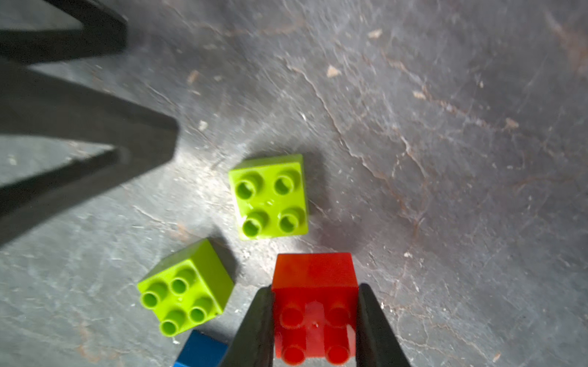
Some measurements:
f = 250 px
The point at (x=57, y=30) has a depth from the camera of 10.7 centimetres.
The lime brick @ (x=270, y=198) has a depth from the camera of 11.1 centimetres.
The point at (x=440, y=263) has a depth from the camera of 13.3 centimetres.
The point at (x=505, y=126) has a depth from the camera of 11.2 centimetres.
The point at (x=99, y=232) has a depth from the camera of 14.6 centimetres.
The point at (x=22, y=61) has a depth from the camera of 10.6 centimetres.
